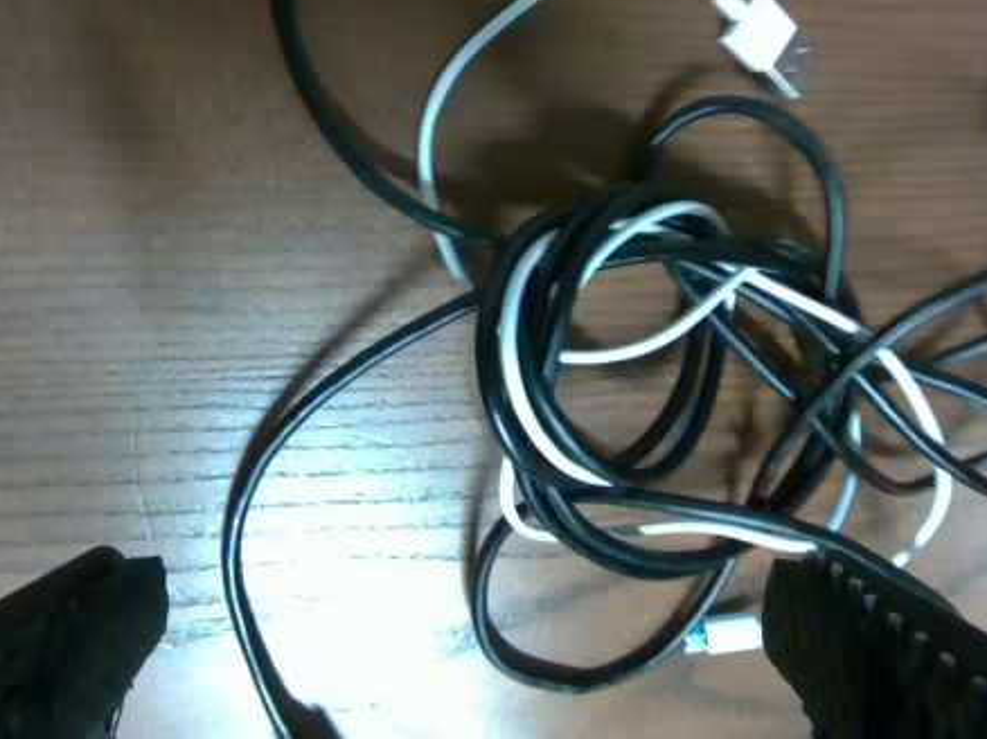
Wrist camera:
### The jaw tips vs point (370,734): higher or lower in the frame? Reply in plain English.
In the frame, the jaw tips appear higher than point (370,734).

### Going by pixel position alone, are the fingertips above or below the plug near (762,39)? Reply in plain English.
In the photo, the fingertips are below the plug near (762,39).

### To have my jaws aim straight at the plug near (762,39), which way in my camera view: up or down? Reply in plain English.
Per the wrist feed, pointing the jaws at the plug near (762,39) needs a move up.

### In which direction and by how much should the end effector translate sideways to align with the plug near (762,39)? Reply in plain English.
Relative to the jaws, the side-to-side position of the plug near (762,39) is 7.4 cm right.

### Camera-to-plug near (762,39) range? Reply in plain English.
The distance between the lens and the plug near (762,39) is 18.1 cm.

